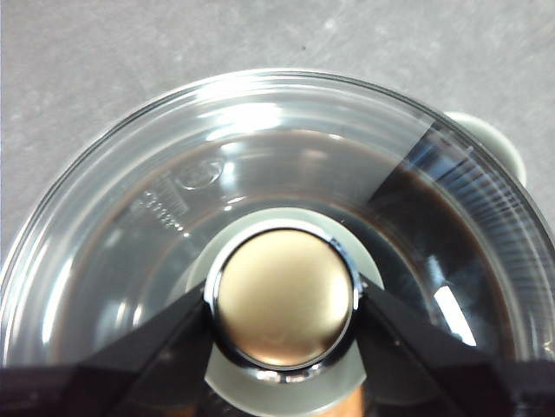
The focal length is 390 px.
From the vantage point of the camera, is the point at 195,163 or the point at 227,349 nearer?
the point at 227,349

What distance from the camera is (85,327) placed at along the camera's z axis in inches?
7.30

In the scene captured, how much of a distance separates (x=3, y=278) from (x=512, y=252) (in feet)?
0.728

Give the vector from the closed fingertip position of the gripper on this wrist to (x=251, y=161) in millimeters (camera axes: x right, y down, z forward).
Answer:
(-17, -52, 77)

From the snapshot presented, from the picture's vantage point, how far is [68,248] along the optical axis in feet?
0.600

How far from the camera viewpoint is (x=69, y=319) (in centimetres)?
18.1

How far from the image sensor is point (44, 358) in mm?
170

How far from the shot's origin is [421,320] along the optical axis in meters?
0.091

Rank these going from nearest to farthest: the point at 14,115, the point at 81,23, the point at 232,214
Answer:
the point at 232,214 < the point at 14,115 < the point at 81,23

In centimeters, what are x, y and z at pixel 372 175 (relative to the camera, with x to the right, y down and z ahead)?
(4.7, -1.8, 21.1)

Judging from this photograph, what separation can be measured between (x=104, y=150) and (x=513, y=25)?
42.6cm

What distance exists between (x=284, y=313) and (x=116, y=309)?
12.2cm

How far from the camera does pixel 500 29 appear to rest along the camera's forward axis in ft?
1.342

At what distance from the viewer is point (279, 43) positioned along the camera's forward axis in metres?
0.405

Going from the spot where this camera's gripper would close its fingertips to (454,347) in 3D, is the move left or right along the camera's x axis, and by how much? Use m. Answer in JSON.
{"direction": "right", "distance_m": 0.033}

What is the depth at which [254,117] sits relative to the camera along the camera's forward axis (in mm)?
204

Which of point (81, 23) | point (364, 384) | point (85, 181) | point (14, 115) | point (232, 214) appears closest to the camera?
point (364, 384)

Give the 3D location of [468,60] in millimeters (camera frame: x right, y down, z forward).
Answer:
(184, -148, 394)

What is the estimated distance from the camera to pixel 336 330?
0.106 metres

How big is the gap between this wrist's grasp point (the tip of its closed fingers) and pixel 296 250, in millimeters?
23

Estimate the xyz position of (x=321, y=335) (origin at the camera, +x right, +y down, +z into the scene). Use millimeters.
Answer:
(10, 34, 106)

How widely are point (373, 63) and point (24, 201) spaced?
0.350 m

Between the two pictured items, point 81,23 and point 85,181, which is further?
point 81,23

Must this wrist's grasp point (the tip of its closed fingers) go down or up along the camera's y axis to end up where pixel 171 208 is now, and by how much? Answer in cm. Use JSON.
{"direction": "up", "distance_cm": 2.7}

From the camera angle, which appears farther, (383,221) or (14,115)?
(14,115)

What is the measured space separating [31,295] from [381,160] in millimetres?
176

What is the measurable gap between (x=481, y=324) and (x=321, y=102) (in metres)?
0.133
